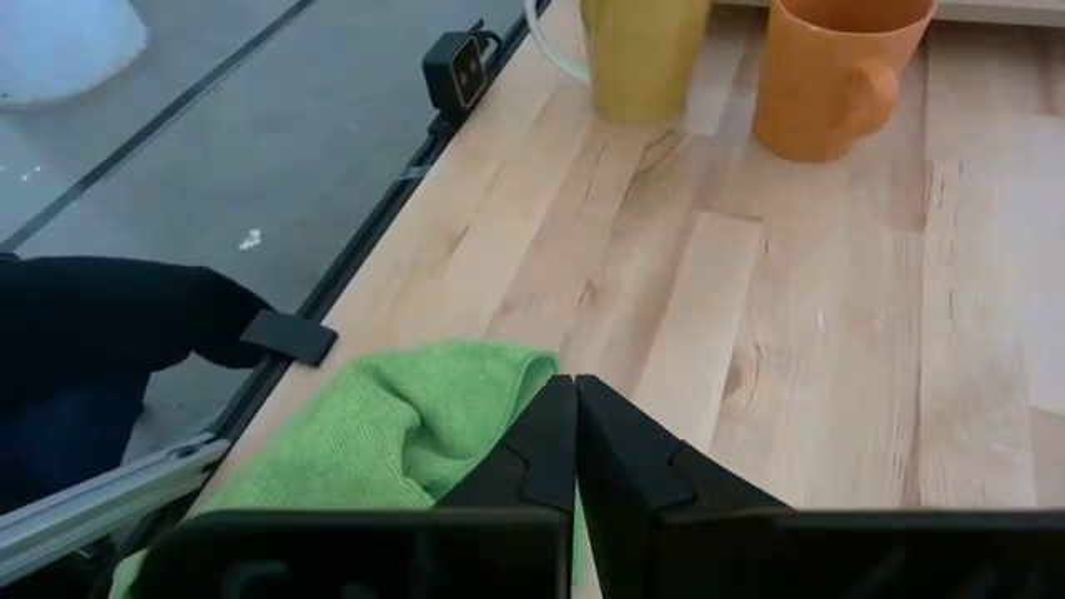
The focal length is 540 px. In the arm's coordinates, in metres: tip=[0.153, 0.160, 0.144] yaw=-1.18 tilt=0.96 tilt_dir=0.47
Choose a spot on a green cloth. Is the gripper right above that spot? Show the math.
Green cloth: at (396, 430)
Going straight down, the gripper lands at: (591, 552)
Gap right in the picture ≈ -0.086 m
Gap up in the picture ≈ 0.046 m
Picture right, in the arm's axes = (cos(yaw), sin(yaw)) = (cos(-1.18), sin(-1.18)) = (0.381, -0.925)
Picture up, in the arm's axes = (-sin(yaw), cos(yaw)) = (0.925, 0.381)
Move = gap right × picture right + gap up × picture up = -0.086 × (0.381, -0.925) + 0.046 × (0.925, 0.381) = (0.010, 0.097) m
Goal = tip + move = (0.153, 0.160) + (0.010, 0.097) = (0.163, 0.257) m
Distance to move = √(0.010² + 0.097²) = 0.098 m
Lined up (within 0.02 m)? 0.098 ≥ 0.02, so no
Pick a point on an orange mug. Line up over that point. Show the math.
Orange mug: at (841, 42)
Going straight down, the gripper lands at: (591, 552)
Gap right in the picture ≈ 0.162 m
Gap up in the picture ≈ 0.256 m
Picture right, in the arm's axes = (cos(yaw), sin(yaw)) = (cos(-1.18), sin(-1.18)) = (0.381, -0.925)
Picture up, in the arm's axes = (-sin(yaw), cos(yaw)) = (0.925, 0.381)
Move = gap right × picture right + gap up × picture up = 0.162 × (0.381, -0.925) + 0.256 × (0.925, 0.381) = (0.299, -0.052) m
Goal = tip + move = (0.153, 0.160) + (0.299, -0.052) = (0.452, 0.108) m
Distance to move = √(0.299² + (-0.052)²) = 0.303 m
Already lined up (within 0.02 m)? 0.303 ≥ 0.02, so no
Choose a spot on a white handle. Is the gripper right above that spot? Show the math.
White handle: at (574, 69)
Going straight down, the gripper lands at: (591, 552)
Gap right in the picture ≈ 0.008 m (measured in the arm's xy plane; from this camera angle, the point appears left of the landing spot)
Gap up in the picture ≈ 0.340 m
Picture right, in the arm's axes = (cos(yaw), sin(yaw)) = (cos(-1.18), sin(-1.18)) = (0.381, -0.925)
Picture up, in the arm's axes = (-sin(yaw), cos(yaw)) = (0.925, 0.381)
Move = gap right × picture right + gap up × picture up = 0.008 × (0.381, -0.925) + 0.340 × (0.925, 0.381) = (0.318, 0.122) m
Goal = tip + move = (0.153, 0.160) + (0.318, 0.122) = (0.471, 0.282) m
Distance to move = √(0.318² + 0.122²) = 0.341 m
Lined up (within 0.02 m)? 0.341 ≥ 0.02, so no
